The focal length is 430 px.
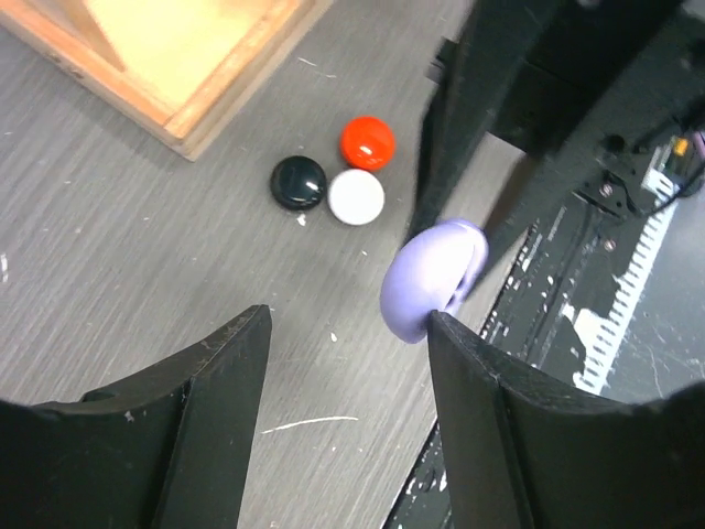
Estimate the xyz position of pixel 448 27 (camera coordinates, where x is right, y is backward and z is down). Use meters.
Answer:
(0.097, -0.433, -0.242)

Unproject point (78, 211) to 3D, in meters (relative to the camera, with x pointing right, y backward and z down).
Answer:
(-0.226, -0.354, -0.046)

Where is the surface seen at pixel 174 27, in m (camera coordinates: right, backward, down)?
(-0.160, -0.383, -0.215)

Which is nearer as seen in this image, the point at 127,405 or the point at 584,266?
the point at 127,405

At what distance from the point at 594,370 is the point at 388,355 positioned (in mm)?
200

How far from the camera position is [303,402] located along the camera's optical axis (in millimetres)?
361

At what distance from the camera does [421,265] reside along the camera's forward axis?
143mm

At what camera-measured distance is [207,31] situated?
0.387 m

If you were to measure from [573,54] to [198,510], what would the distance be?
0.550ft

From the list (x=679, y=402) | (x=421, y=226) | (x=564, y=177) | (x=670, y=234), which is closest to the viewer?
(x=679, y=402)

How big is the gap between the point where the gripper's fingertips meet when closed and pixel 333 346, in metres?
0.228

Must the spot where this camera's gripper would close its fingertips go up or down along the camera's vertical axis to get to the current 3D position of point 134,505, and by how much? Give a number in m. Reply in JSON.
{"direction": "down", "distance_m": 0.018}

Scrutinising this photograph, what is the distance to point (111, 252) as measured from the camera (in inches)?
13.92

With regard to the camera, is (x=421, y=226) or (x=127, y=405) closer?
(x=127, y=405)

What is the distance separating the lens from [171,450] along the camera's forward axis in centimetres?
6.8

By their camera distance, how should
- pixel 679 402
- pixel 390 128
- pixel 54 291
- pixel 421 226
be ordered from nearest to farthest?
1. pixel 679 402
2. pixel 421 226
3. pixel 54 291
4. pixel 390 128

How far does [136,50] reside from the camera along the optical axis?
375mm

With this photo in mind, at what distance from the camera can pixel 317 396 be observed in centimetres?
36.4

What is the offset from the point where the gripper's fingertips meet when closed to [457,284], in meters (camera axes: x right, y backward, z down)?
(0.039, -0.002, -0.010)

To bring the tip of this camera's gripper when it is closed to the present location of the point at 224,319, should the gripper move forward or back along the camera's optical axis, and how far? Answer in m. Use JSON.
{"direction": "forward", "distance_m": 0.211}

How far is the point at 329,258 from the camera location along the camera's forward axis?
1.252 feet

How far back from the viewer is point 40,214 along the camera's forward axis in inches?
13.73

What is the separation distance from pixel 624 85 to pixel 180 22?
388 mm

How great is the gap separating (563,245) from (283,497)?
341 millimetres

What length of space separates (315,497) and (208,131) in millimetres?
315

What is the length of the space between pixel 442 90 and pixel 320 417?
10.91 inches

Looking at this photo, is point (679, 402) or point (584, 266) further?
point (584, 266)
